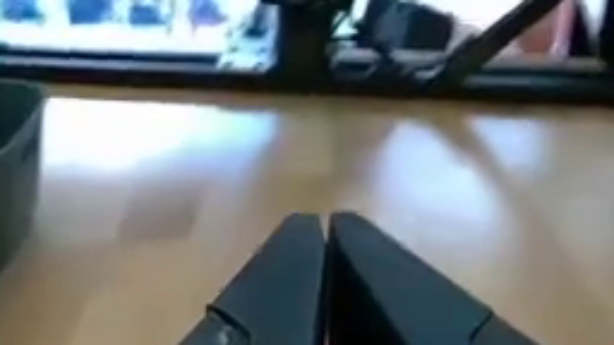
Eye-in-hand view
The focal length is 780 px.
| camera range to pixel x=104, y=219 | 0.481 m |
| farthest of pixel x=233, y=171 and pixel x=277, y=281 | pixel x=233, y=171 |
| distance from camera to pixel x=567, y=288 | 0.448 m |
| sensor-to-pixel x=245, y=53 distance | 0.762 m |
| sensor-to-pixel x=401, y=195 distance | 0.543 m |
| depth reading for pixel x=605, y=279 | 0.460 m |
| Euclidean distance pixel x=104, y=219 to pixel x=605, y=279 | 0.296 m |
